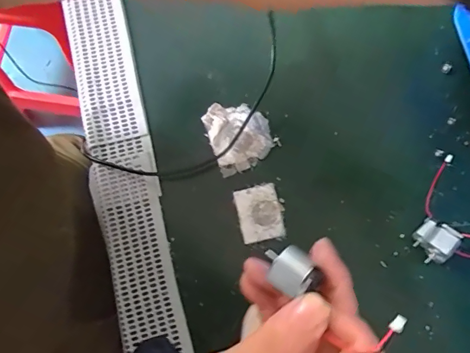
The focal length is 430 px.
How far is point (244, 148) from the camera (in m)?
0.384
